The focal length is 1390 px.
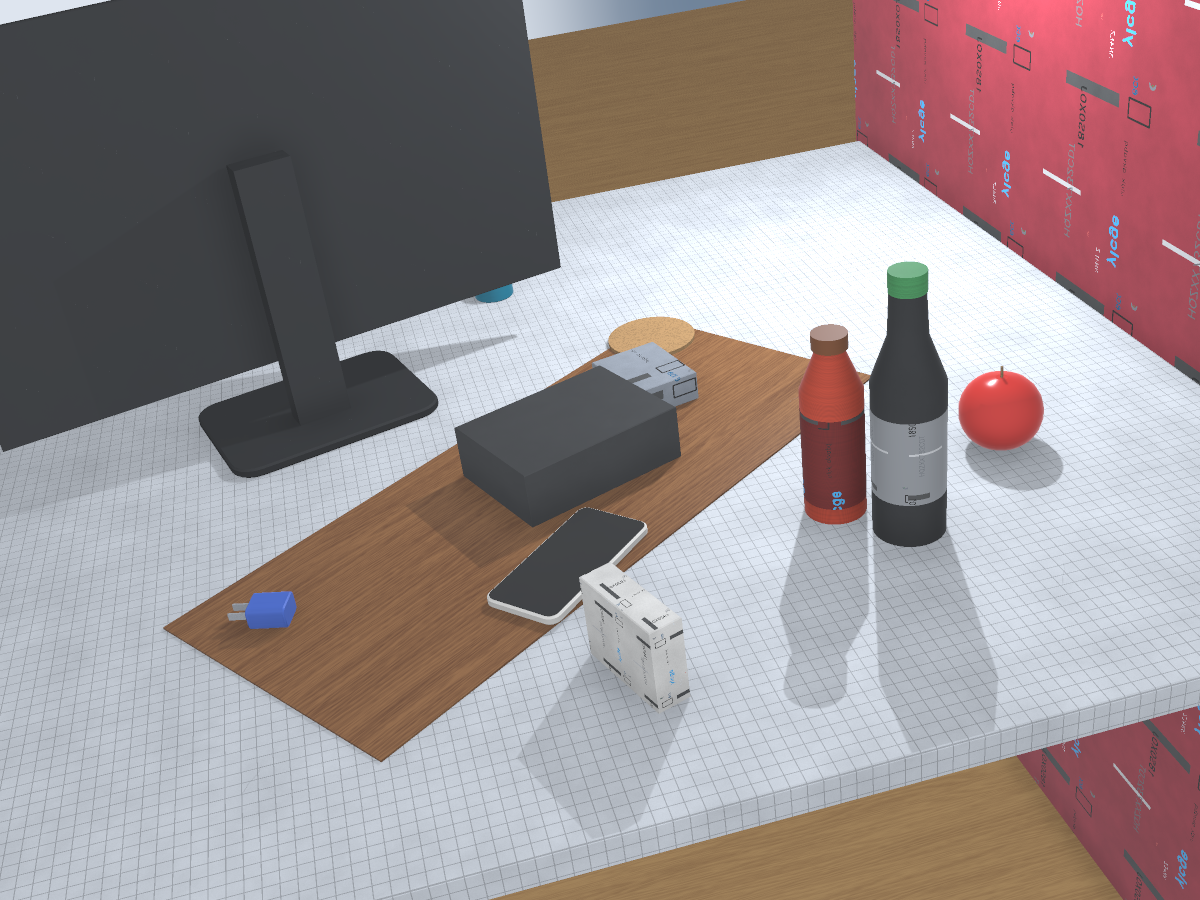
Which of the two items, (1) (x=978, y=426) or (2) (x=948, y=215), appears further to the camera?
(2) (x=948, y=215)

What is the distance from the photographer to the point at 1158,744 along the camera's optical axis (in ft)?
4.968

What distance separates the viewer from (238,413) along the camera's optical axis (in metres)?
1.449

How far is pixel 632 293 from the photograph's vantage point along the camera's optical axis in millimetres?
1614

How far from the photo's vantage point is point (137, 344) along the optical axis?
1319mm

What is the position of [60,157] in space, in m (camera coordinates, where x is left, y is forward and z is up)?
(0.473, 1.219, 0.257)

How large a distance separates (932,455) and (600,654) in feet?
0.991

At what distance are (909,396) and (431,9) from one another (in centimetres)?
61.4

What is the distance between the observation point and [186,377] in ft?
4.451

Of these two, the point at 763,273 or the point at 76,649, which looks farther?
the point at 763,273

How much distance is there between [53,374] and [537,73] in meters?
4.093

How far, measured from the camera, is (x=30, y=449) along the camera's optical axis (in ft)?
4.779

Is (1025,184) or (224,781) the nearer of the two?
(224,781)

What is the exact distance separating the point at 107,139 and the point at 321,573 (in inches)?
16.99

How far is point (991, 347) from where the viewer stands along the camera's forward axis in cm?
139.8

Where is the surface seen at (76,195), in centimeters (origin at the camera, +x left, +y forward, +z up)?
(46.7, 123.8, 22.7)

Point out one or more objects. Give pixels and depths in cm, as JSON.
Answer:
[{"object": "bottle", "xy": [832, 430], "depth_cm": 111.8}]

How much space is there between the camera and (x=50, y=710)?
3.531 feet
